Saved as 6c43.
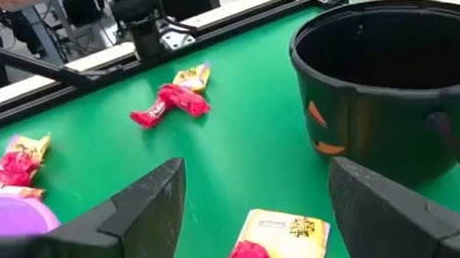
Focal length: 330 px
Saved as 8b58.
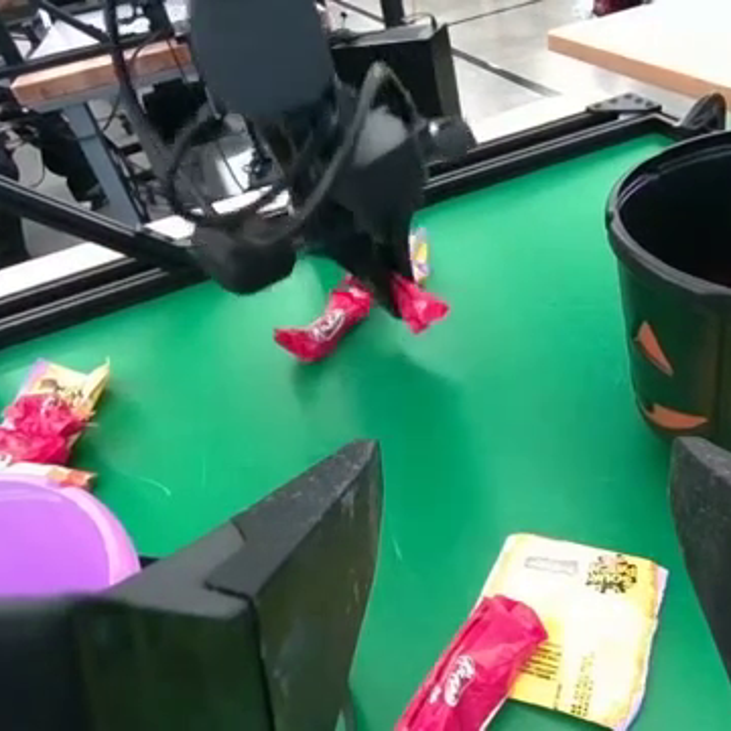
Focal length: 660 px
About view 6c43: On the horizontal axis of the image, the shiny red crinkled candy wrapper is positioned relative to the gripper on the left.
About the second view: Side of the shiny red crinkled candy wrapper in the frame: right.
